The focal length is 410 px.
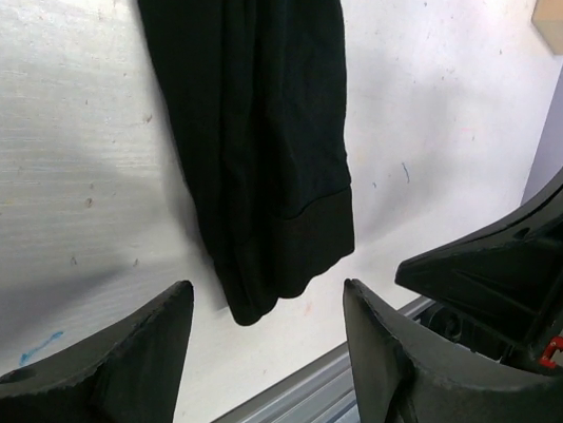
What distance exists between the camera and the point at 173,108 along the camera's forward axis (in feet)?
0.479

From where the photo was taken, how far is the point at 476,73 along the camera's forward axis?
0.360 metres

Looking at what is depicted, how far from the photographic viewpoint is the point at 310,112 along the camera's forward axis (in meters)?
0.177

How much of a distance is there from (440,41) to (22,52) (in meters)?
0.270

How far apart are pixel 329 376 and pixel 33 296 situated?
0.759 ft

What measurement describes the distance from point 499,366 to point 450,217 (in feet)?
1.221

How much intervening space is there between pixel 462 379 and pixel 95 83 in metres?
0.130

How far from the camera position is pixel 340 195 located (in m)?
0.197

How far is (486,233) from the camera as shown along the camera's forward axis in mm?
227

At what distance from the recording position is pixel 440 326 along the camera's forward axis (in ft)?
1.455

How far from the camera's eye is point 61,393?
61 millimetres

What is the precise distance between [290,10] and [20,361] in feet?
0.523

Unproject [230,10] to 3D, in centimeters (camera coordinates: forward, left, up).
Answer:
(13.4, 1.7, 6.6)

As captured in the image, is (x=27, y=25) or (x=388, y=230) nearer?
(x=27, y=25)

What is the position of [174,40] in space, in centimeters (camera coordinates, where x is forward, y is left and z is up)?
(13.7, 3.5, 5.7)

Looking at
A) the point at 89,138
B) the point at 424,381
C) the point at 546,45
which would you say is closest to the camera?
the point at 424,381

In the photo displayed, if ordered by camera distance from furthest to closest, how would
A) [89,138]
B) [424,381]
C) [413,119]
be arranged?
[413,119]
[89,138]
[424,381]

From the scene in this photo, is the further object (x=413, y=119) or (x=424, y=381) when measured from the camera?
(x=413, y=119)

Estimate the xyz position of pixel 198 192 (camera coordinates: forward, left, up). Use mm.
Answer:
(163, 32, 7)

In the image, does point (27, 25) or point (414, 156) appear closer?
point (27, 25)

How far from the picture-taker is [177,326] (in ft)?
0.416

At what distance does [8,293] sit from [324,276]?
18.0 centimetres

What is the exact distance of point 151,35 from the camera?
13.7 centimetres
